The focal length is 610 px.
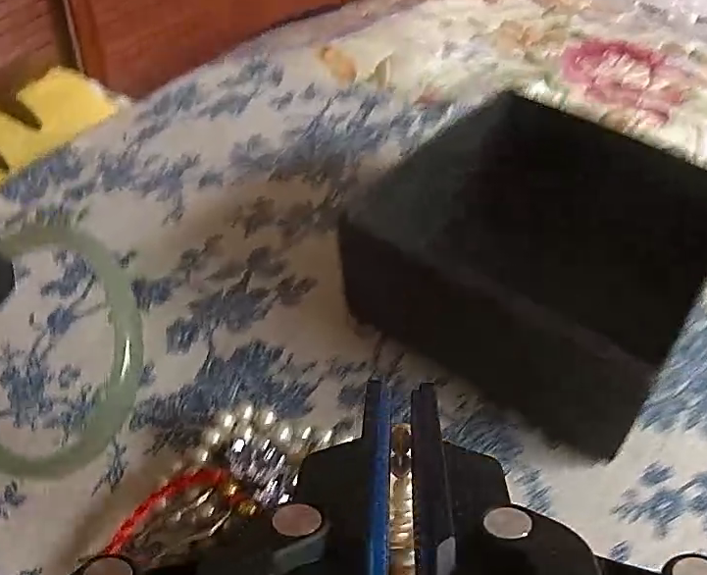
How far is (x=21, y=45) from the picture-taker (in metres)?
0.779

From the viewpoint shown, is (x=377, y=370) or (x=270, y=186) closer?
(x=377, y=370)

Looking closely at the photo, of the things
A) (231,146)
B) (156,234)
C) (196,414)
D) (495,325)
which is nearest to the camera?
(495,325)

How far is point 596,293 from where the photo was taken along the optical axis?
0.254 m

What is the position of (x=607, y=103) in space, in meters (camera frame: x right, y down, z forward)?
(0.431, -0.312, 0.933)

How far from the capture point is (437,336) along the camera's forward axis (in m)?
0.222

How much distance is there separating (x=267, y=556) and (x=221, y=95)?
384mm

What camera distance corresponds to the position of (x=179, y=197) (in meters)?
0.326

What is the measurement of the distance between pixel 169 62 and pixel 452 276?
38.74 inches

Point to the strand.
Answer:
(401,514)

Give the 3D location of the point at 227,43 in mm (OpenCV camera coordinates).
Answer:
(-255, -476, 1111)

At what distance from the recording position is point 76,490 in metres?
0.205

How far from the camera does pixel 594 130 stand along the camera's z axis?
10.10 inches

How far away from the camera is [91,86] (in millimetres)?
638

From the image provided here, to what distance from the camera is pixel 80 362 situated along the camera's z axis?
0.249 m

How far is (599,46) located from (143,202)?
108.1 cm

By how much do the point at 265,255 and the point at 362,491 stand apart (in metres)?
0.209

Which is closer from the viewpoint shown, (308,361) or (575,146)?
(308,361)
